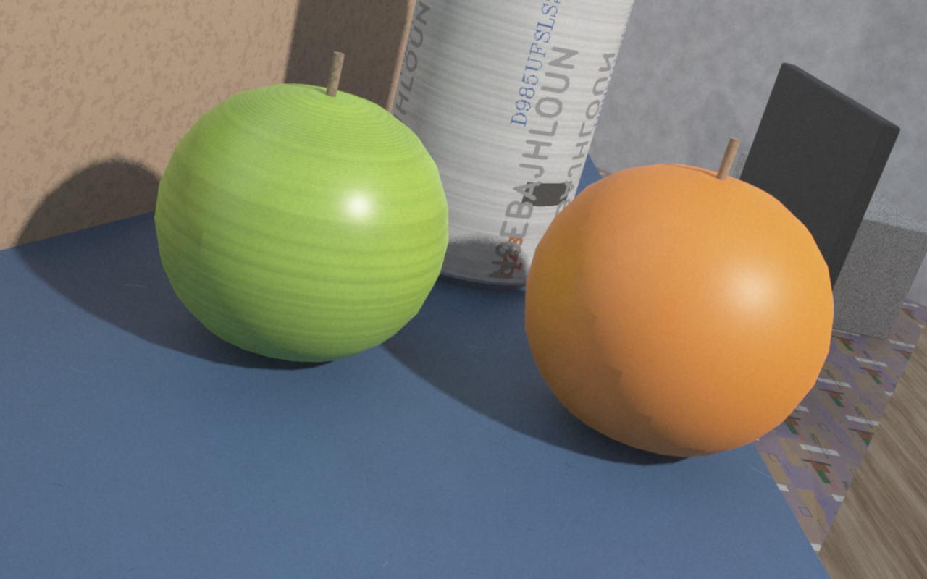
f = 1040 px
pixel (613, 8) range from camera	30.5 cm
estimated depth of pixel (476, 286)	33.3 cm
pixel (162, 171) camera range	32.3 cm
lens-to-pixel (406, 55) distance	32.5 cm
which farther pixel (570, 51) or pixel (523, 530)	pixel (570, 51)
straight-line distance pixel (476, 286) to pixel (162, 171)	10.5 cm
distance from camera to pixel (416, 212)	23.7 cm
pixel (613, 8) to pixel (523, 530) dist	16.2 cm
